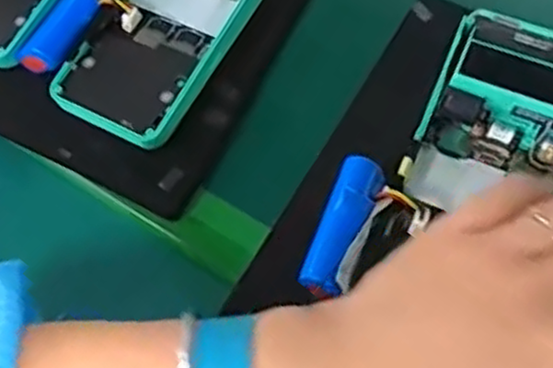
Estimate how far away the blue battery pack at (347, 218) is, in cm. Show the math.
Endpoints: (369, 158), (313, 295)
Physical size ~ 6.9 cm
Size in pixels = sqrt((369 - 313)**2 + (295 - 158)**2) = 148 px
Focal length ~ 710 px
Distance = focal length * physical size / size in pixels = 710 * 6.9 / 148 = 33.1 cm
